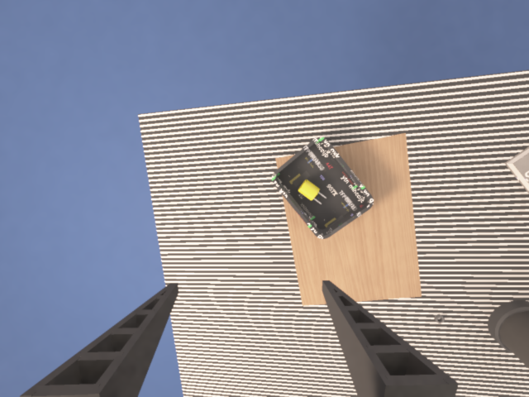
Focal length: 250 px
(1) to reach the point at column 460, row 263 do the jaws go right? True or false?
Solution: True
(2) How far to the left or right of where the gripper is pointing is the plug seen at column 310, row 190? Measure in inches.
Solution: Right: 3.6 in
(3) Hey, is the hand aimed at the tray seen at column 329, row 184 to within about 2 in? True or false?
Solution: False
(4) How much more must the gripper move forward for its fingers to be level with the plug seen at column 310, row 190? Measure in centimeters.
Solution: 26.2 cm
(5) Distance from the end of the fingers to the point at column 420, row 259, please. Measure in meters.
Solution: 0.397 m
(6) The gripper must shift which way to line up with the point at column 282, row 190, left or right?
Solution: Right
